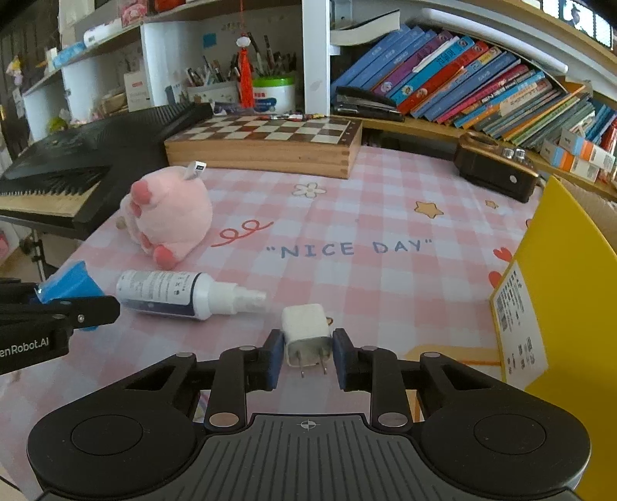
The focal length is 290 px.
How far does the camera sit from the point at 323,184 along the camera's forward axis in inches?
13.47

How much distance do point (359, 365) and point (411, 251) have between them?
0.18 m

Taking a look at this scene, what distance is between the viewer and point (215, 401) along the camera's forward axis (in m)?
0.06

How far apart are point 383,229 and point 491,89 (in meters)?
0.41

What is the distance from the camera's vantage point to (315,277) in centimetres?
23.0

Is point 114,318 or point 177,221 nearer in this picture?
point 114,318

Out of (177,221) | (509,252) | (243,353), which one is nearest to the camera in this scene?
(243,353)

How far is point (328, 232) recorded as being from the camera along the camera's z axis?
27.2cm

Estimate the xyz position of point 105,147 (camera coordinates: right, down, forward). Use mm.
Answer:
(-400, -233, 422)

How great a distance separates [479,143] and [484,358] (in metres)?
0.32

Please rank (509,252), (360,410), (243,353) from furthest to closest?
(509,252) > (360,410) > (243,353)

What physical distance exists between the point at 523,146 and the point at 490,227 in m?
0.33

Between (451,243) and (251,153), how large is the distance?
27.0 cm

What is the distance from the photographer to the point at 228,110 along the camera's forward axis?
564mm

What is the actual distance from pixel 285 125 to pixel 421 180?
211 mm

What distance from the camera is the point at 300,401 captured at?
15.6cm

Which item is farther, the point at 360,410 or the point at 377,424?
the point at 360,410

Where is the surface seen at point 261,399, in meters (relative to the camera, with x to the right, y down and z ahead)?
(-0.029, 0.078, 0.157)

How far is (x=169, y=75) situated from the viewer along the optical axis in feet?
1.80

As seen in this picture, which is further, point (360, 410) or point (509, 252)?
point (509, 252)

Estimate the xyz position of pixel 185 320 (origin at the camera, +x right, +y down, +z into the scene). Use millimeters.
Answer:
(-92, 40, 197)

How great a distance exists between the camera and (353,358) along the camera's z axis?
0.10 m

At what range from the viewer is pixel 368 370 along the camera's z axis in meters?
0.09
